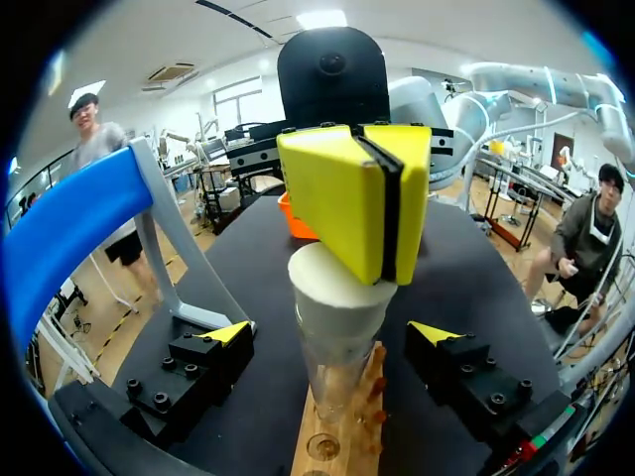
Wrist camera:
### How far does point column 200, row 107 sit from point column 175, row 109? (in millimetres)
About 1048 millimetres.

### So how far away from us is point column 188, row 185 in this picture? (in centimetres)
About 385.3 centimetres.

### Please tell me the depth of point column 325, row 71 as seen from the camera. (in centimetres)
About 9.6 centimetres.

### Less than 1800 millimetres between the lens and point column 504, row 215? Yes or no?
No.

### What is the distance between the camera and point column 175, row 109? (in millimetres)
About 3259 millimetres.

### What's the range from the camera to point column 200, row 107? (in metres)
About 4.125 metres.

